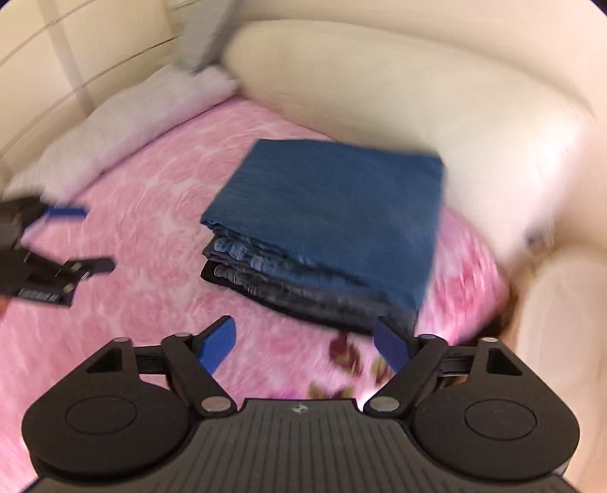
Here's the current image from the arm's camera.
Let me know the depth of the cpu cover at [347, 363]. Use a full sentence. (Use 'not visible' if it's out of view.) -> not visible
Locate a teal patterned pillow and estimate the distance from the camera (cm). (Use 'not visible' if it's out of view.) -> not visible
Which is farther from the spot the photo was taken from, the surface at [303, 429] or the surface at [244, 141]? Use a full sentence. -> Checking the surface at [303, 429] against the surface at [244, 141], the farther from the camera turns out to be the surface at [244, 141].
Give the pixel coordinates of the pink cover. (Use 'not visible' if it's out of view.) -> [152, 212]
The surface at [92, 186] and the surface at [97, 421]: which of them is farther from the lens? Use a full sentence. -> When the surface at [92, 186] and the surface at [97, 421] are compared by camera distance, the farther is the surface at [92, 186].
